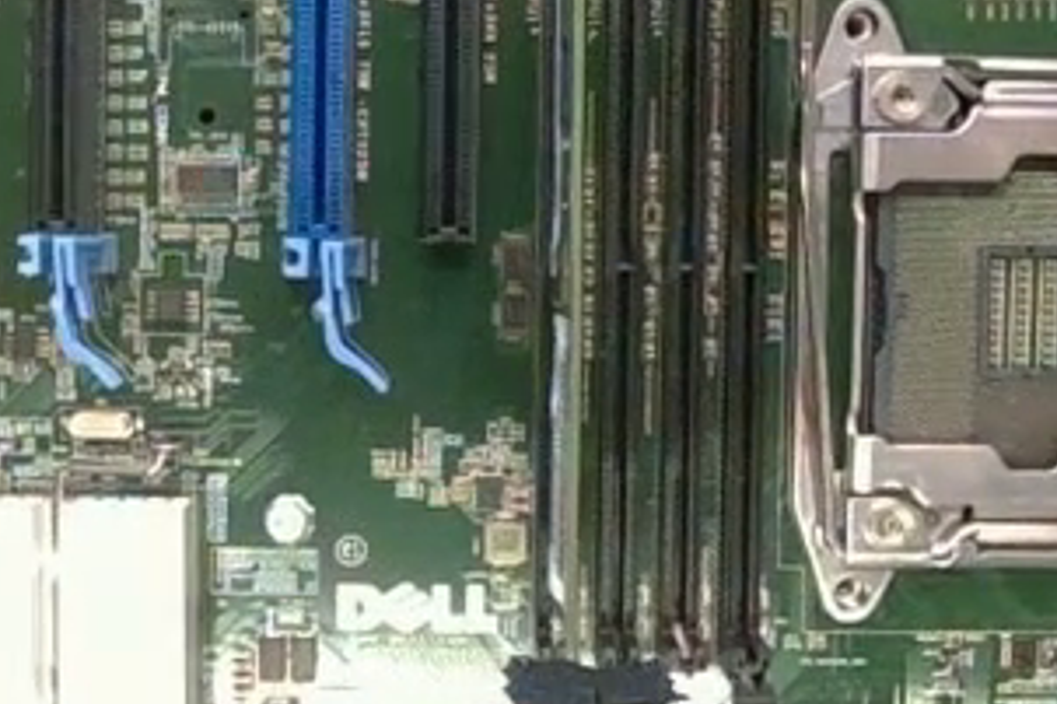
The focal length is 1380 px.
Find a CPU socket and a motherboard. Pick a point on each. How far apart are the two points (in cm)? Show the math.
CPU socket: at (1034, 380), depth ~ 22.7 cm
Motherboard: at (715, 50), depth ~ 22.6 cm
Gap across the image ~ 7.6 cm
Depth gap = 22.7 - 22.6 = 0.1 cm
Total distance = sqrt(gap across the image**2 + depth gap**2) = sqrt(7.6**2 + 0.1**2) = 7.6 cm
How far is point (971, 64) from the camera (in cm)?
22.4
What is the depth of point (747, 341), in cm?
22.7
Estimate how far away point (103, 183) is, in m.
0.225
